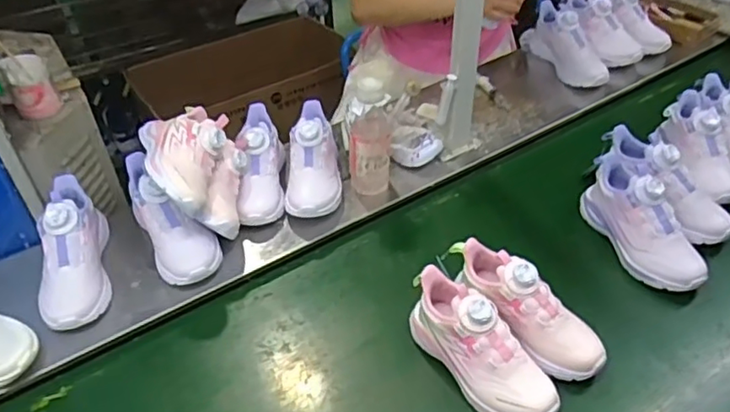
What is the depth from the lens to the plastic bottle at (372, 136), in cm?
95.9
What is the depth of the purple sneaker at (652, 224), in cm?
90.1
